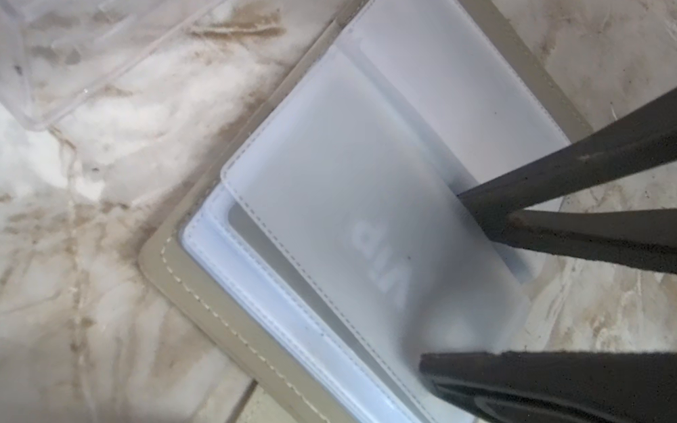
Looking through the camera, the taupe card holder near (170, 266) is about 100 millimetres away.
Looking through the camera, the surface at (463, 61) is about 174 millimetres away.
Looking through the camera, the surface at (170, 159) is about 109 millimetres away.
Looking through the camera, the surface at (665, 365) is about 91 millimetres away.
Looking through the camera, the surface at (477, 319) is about 147 millimetres away.
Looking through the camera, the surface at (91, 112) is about 100 millimetres away.
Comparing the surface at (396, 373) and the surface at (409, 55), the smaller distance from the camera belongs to the surface at (396, 373).
